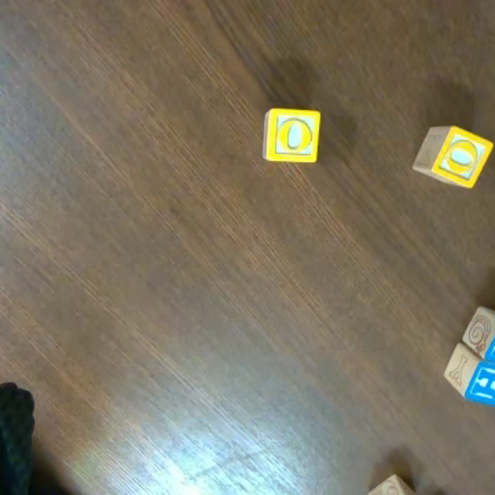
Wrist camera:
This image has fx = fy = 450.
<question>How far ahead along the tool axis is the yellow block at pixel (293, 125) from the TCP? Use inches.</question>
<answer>About 8 in.</answer>
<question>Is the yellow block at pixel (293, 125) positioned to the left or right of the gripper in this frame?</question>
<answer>Right.</answer>
